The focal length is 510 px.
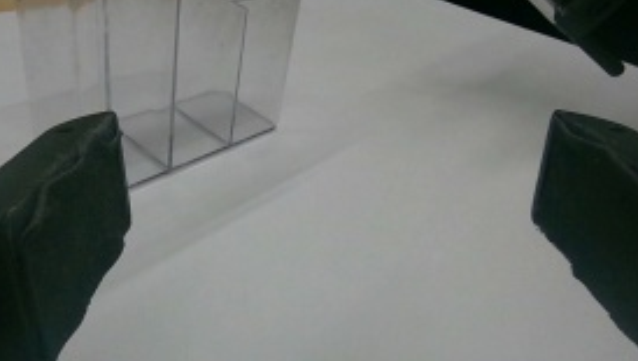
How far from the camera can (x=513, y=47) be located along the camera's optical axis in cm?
54.9

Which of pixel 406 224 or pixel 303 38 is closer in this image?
pixel 406 224

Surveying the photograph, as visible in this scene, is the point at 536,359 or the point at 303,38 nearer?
the point at 536,359

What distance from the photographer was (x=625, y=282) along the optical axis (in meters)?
0.080

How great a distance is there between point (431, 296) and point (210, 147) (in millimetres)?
136

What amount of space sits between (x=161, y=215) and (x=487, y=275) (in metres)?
0.154

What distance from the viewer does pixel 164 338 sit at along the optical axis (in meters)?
0.180

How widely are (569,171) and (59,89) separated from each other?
202mm

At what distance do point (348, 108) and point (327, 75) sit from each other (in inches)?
2.07

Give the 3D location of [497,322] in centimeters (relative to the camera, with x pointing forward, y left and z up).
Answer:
(21.8, -7.5, -6.0)

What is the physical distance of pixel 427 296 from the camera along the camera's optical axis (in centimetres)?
22.2

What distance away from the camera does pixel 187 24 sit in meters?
0.216

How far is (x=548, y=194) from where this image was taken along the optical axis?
9.6cm

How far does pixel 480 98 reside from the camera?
41.7 cm

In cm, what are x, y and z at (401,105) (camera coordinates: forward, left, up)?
(37.9, -6.1, 5.6)

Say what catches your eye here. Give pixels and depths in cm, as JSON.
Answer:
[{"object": "organizer", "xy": [152, 54], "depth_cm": 21.1}]

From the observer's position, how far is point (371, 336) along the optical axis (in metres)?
0.199

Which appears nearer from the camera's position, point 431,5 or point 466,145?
point 466,145
